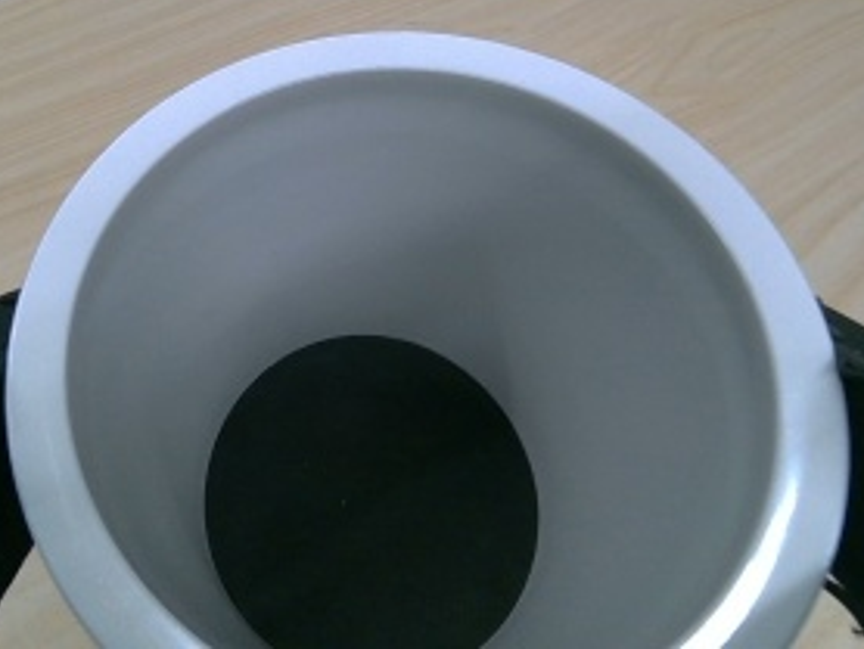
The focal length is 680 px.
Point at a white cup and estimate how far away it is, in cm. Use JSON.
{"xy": [626, 340], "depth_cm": 8.9}
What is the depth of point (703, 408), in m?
0.078
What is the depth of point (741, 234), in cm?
7.4
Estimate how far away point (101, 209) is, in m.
0.076
